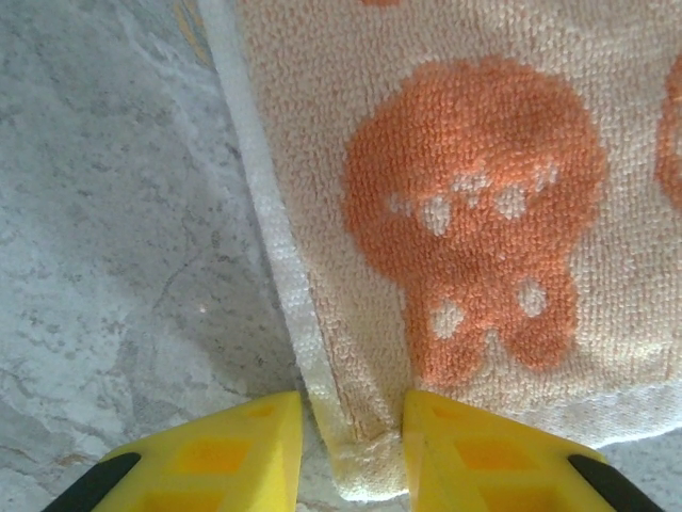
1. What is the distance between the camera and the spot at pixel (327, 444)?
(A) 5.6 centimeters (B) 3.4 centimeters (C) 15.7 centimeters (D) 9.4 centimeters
D
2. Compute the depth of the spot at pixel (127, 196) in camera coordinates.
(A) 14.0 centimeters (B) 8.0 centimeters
B
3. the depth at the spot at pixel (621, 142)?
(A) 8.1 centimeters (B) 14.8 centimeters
A
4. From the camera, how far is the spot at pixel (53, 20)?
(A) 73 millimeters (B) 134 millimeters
A
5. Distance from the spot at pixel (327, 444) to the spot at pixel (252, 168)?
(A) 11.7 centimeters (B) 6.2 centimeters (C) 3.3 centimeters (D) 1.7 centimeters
B
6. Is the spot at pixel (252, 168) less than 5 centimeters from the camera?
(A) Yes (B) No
B
